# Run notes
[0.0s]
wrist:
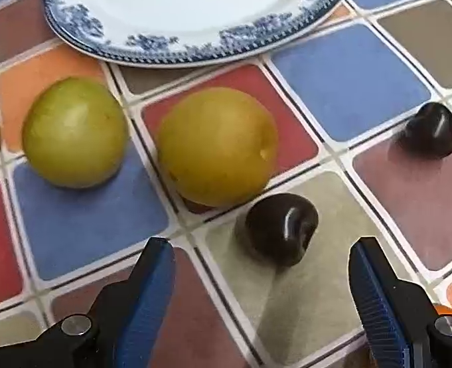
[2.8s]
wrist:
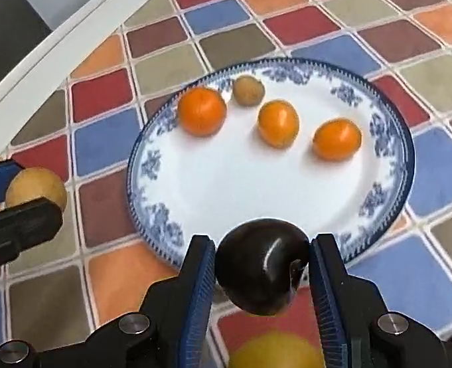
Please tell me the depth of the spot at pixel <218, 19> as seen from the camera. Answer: About 0.452 meters from the camera.
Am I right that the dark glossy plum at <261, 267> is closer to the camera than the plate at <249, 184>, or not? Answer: yes
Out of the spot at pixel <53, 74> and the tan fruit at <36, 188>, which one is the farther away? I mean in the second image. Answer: That would be the spot at pixel <53, 74>.
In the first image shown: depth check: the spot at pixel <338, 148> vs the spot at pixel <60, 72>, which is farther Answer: The spot at pixel <60, 72>, it's more distant.
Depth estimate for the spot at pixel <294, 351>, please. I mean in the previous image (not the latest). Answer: Roughly 0.153 meters from the viewpoint.
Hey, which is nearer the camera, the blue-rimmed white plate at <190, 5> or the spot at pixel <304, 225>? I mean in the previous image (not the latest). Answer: The closer one is the spot at pixel <304, 225>.
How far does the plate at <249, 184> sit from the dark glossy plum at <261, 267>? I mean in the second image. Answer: Estimated: 0.188 meters.
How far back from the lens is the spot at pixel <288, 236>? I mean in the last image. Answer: 0.118 meters, roughly.
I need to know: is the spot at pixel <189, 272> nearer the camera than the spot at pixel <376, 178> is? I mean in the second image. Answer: yes
